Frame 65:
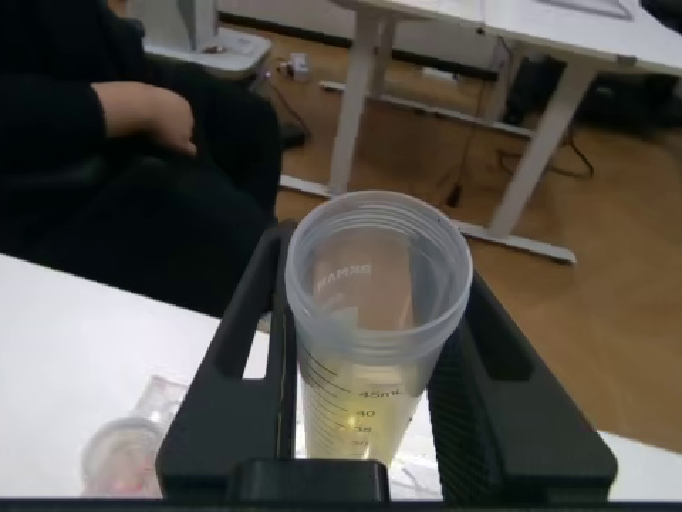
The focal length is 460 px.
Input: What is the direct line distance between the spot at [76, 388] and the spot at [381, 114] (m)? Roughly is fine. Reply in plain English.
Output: About 2.2 m.
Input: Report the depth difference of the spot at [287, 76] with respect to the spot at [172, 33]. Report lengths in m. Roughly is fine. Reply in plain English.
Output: About 0.7 m further away.
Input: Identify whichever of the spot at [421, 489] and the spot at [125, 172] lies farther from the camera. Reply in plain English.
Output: It would be the spot at [125, 172].
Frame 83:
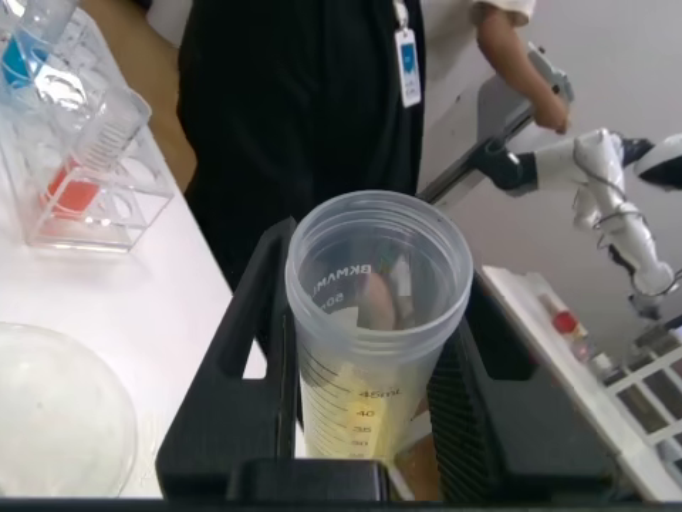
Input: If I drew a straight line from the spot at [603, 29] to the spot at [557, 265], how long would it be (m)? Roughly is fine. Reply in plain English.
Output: 1.4 m or so.
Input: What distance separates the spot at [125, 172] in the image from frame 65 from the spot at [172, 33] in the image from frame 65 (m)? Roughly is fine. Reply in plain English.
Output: About 1.5 m, straight-line.
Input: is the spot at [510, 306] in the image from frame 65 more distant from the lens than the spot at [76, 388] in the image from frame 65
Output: yep
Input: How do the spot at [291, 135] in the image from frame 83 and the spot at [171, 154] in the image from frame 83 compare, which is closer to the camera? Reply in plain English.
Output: The spot at [291, 135] in the image from frame 83 is nearer the lens.
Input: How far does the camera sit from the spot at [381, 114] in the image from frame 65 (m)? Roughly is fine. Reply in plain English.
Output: Its depth is about 2.3 m.
